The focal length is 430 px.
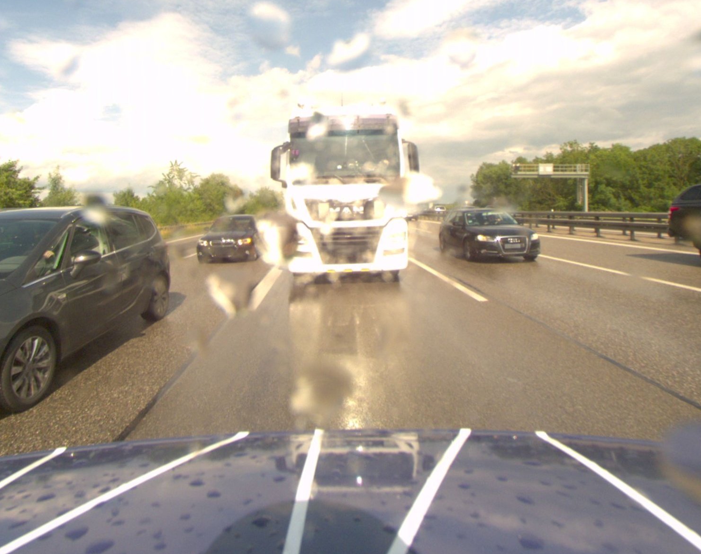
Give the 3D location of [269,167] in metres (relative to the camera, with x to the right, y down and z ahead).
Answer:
(-1.62, -2.18, 8.28)

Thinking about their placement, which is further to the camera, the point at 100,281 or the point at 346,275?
the point at 346,275

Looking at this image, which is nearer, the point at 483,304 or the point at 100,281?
the point at 100,281

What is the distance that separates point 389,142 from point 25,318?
690cm

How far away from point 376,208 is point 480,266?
167 inches

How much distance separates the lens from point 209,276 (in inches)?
432

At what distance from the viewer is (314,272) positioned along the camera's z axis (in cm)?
833

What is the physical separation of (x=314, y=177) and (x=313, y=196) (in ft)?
2.47

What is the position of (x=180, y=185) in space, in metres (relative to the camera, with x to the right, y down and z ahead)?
(-22.71, -12.03, 54.62)

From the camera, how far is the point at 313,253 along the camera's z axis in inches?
326

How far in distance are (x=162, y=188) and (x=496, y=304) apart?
4885cm

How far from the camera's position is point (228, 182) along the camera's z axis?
222 ft

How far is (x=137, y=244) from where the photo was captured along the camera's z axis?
18.5 feet

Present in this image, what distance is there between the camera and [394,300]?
8.05 m

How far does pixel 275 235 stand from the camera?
2697 centimetres

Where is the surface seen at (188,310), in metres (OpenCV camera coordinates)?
(-2.77, 0.56, 7.27)

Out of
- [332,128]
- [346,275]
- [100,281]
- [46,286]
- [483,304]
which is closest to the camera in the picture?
[46,286]

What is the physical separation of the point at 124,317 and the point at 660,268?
1108 centimetres

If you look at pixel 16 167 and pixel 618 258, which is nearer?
pixel 618 258

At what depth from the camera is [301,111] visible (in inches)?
328

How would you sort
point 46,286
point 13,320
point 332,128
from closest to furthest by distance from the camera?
point 13,320
point 46,286
point 332,128

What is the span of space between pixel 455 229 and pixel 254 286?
20.7ft

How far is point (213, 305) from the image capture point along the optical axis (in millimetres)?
7587
